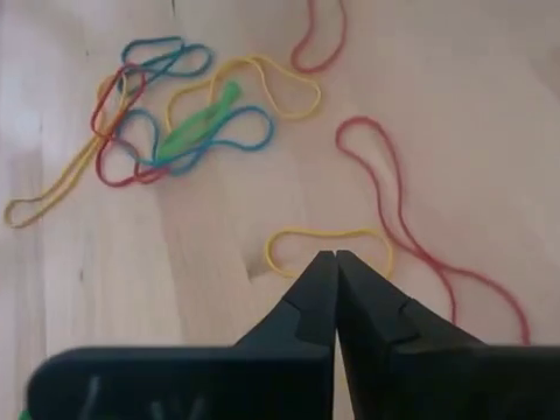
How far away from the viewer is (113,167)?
276 mm

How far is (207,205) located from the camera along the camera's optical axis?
0.778ft

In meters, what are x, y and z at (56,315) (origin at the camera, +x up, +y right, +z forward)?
(-0.067, -0.142, 0.247)

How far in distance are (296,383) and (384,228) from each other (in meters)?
0.170

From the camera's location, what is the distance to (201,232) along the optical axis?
23.2 cm

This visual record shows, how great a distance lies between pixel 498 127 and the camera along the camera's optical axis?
0.192 meters

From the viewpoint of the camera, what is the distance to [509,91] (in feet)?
0.645

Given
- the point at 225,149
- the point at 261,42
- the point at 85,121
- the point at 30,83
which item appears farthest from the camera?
the point at 30,83

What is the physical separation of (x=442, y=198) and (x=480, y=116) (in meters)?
0.052

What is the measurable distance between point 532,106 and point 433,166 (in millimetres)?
60

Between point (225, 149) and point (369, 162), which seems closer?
point (369, 162)

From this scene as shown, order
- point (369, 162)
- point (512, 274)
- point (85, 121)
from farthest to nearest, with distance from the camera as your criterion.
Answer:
1. point (85, 121)
2. point (369, 162)
3. point (512, 274)

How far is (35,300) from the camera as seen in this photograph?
0.257 meters

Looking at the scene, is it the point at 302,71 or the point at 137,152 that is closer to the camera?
the point at 302,71

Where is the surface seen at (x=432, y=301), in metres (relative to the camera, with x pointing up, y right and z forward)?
(-0.043, 0.072, 0.175)

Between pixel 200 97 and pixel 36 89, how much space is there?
0.174 metres

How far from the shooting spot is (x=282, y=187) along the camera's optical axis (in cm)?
22.3

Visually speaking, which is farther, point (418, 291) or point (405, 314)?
point (418, 291)

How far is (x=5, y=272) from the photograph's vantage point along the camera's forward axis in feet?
0.905

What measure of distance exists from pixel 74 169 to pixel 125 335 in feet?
0.449

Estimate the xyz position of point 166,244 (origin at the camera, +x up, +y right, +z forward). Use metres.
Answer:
(-0.021, -0.070, 0.238)

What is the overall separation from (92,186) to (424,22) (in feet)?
0.818

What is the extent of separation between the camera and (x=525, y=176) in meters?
0.179
